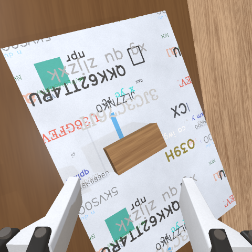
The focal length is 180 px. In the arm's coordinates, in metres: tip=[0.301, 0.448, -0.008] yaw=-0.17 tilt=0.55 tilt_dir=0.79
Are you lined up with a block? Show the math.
Block: at (135, 148)
Where the gripper would land: (116, 177)
Gap right in the image: about 0.012 m
Gap up in the image: about 0.025 m
Image right, in the arm's axes = (cos(yaw), sin(yaw)) = (cos(-0.17), sin(-0.17)) = (0.986, -0.169)
Image up, in the arm's axes = (-sin(yaw), cos(yaw)) = (0.169, 0.986)
Move = gap right * image right + gap up * image up = 0.012 * (0.986, -0.169) + 0.025 * (0.169, 0.986) = (0.016, 0.023) m
Goal = tip + move = (0.301, 0.448) + (0.016, 0.023) = (0.317, 0.471) m
Distance to move = sqrt(0.016^2 + 0.023^2) = 0.028 m
Lined up (within 0.02 m)? 0.028 >= 0.02, so no
